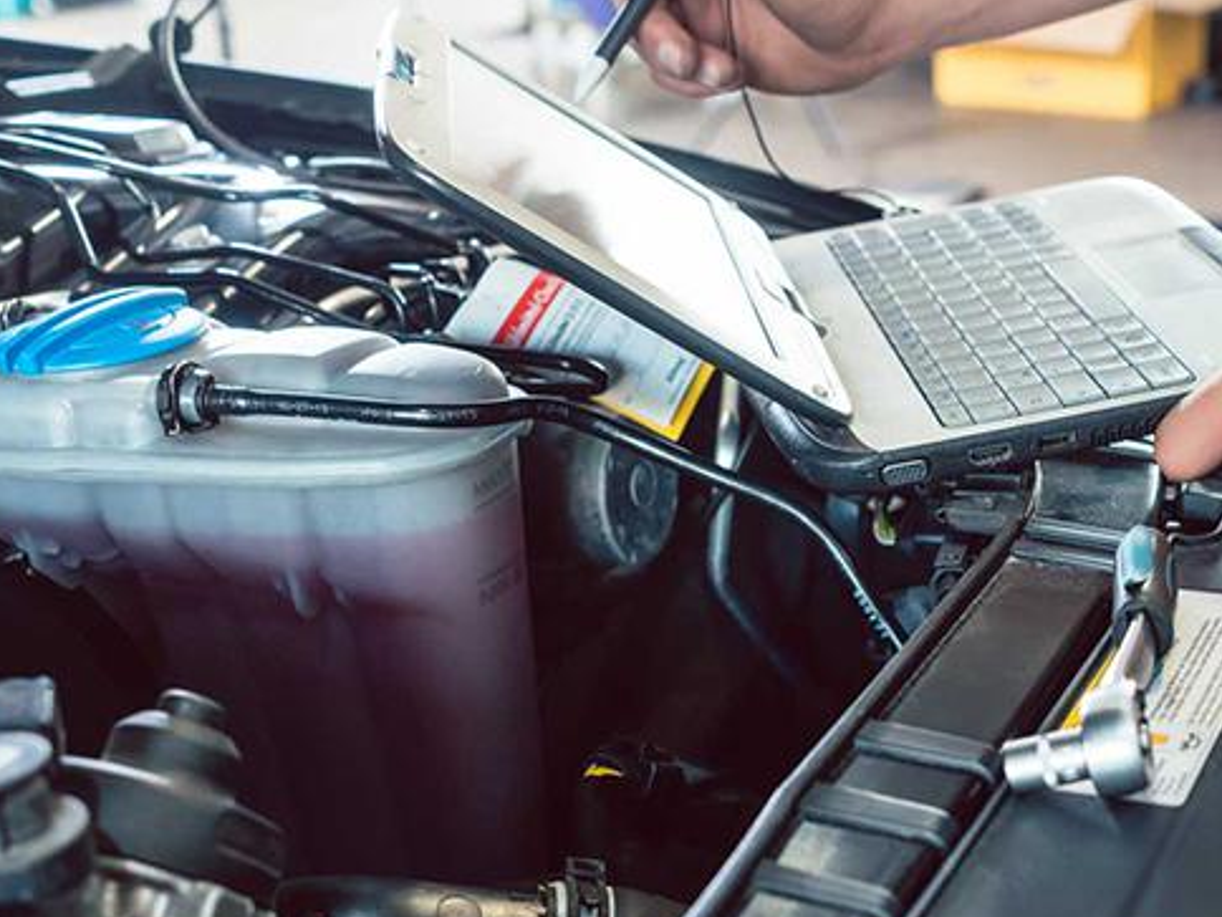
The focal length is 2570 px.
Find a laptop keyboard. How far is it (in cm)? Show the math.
Pixel: (1001, 314)
Edges: (831, 243), (1182, 385)
Apparent span = √((1182 - 831)² + (385 - 243)²) = 379 px
Real span ≈ 13.4 cm
Depth = focal length · real span / apparent span = 2570 · 13.4 / 379 = 90.9 cm
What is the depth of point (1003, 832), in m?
0.647
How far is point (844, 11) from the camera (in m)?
1.078
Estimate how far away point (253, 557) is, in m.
0.779
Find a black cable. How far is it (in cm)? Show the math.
Pixel: (220, 400)
Edges: (165, 370), (852, 557)
Apparent span = √((852 - 165)² + (557 - 370)²) = 712 px
Real span ≈ 21.0 cm
Depth = focal length · real span / apparent span = 2570 · 21.0 / 712 = 75.8 cm
